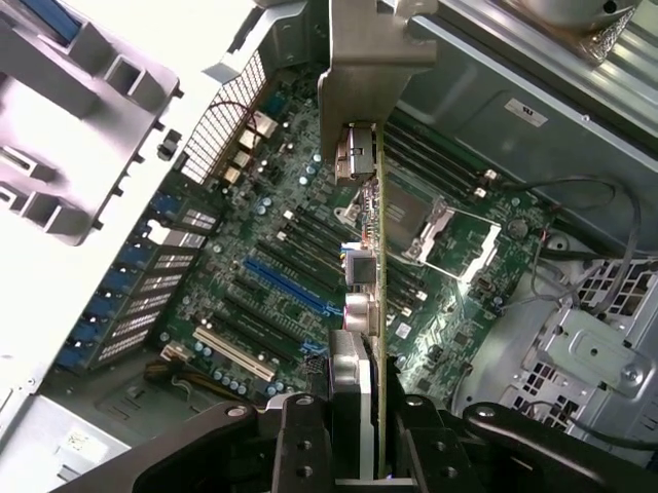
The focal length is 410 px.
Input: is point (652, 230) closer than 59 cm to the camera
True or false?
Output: True.
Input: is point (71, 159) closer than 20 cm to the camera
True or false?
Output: False.
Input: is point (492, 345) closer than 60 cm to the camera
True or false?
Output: True.
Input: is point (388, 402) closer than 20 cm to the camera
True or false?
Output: True.
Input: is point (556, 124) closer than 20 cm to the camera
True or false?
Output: False.
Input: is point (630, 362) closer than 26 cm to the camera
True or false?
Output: False.
